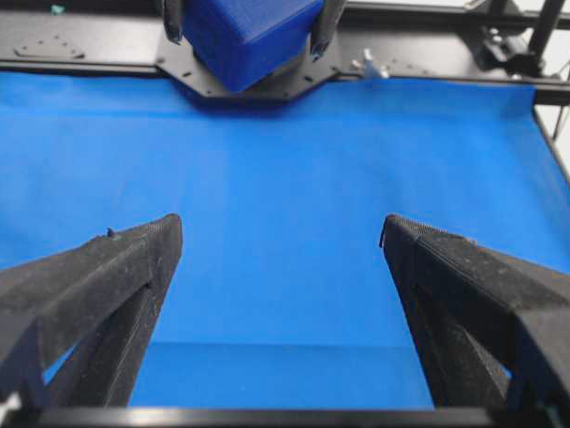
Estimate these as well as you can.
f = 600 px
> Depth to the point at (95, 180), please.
50.0 cm
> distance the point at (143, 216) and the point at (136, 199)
2.1 cm
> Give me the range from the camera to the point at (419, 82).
59.4 cm
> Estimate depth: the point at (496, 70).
66.4 cm
